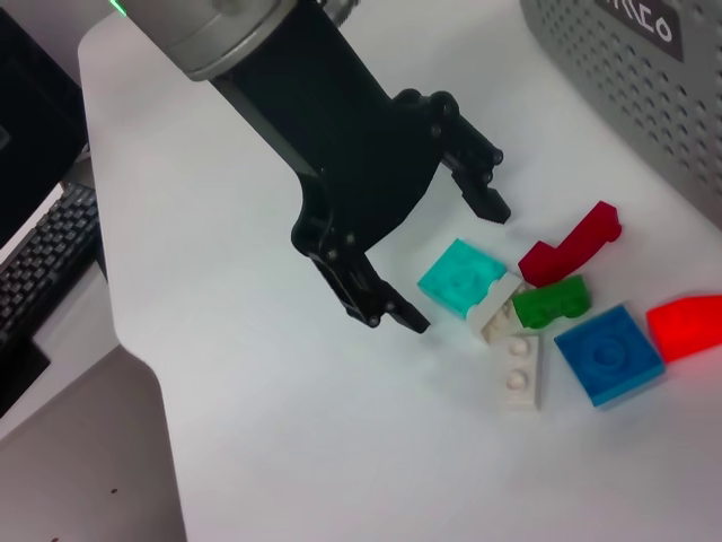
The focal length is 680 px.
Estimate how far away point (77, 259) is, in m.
0.807
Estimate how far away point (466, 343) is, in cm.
32.5
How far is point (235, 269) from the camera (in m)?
0.420
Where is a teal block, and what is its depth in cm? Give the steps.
Pixel: (461, 274)
Edge pixels: (439, 303), (485, 251)
Apparent size = √((485 − 439)² + (303 − 251)²) = 69 px
Real size ≈ 3.4 cm
Distance = focal length × real size ÷ apparent size = 680 × 3.4 ÷ 69 = 33.5 cm
